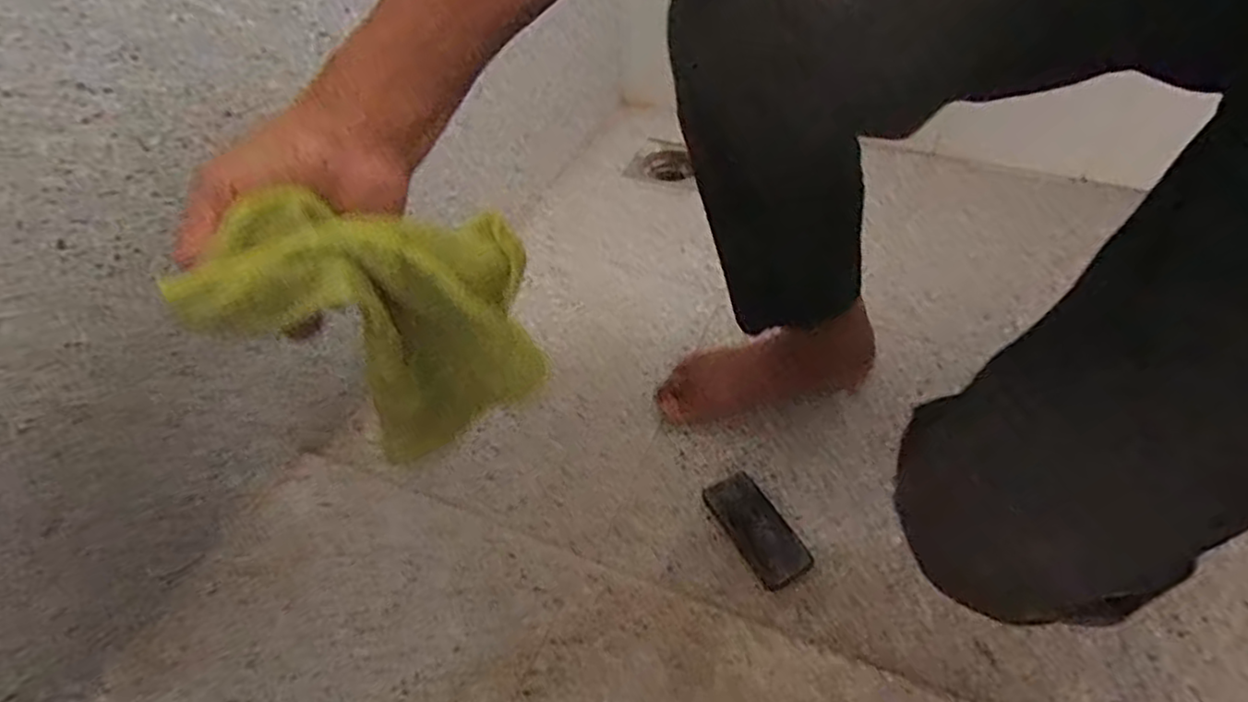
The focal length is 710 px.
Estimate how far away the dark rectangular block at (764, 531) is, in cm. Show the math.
Edge pixels: (722, 480), (794, 580)
Actual size: about 10.7 cm
Size in pixels = sqrt((794 - 722)^2 + (580 - 480)^2) = 123 px
Depth = focal length * actual size / size in pixels = 710 * 10.7 / 123 = 61.8 cm
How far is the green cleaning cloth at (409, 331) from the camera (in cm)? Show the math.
Edge pixels: (159, 284), (521, 284)
Actual size: about 20.1 cm
Size in pixels = 521 - 159 = 362 px
Depth = focal length * actual size / size in pixels = 710 * 20.1 / 362 = 39.4 cm
